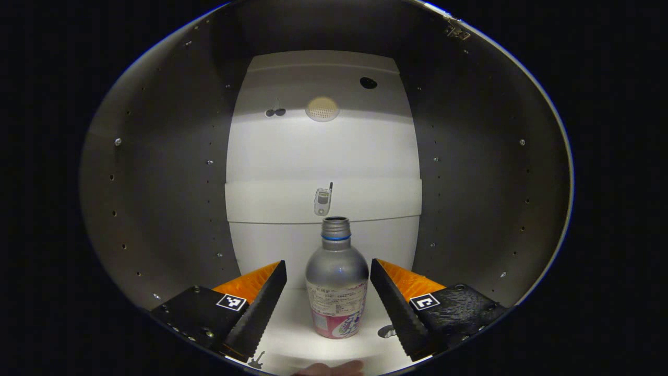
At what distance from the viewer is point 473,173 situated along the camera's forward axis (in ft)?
0.48

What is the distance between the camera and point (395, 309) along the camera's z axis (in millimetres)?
73

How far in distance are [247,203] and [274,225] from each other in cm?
5.8

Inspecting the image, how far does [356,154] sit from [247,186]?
0.18 metres

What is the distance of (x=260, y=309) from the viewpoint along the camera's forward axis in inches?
2.71

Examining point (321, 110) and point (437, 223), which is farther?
point (321, 110)

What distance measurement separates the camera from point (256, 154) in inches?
9.65

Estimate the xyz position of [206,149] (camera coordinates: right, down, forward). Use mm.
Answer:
(-176, -65, 182)

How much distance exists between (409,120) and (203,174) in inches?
14.34

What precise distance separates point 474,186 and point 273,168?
283 millimetres

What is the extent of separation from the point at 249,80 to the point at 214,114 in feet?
0.47

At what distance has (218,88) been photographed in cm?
16.8

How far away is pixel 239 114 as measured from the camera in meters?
0.24

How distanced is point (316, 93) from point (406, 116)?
0.590 ft

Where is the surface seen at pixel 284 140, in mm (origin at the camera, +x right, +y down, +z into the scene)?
(-76, -91, 250)

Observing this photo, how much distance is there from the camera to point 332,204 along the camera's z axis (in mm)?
251

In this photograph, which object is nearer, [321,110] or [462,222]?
[462,222]

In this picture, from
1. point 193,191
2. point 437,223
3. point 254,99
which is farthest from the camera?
point 254,99

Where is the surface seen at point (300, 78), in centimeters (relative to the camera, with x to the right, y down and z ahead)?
(-6.1, -25.6, 26.0)

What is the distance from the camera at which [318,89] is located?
26.2 cm

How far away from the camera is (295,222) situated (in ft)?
0.80

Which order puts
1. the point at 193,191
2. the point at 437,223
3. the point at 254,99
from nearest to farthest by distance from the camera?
the point at 193,191, the point at 437,223, the point at 254,99

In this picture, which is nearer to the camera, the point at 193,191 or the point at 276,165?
the point at 193,191
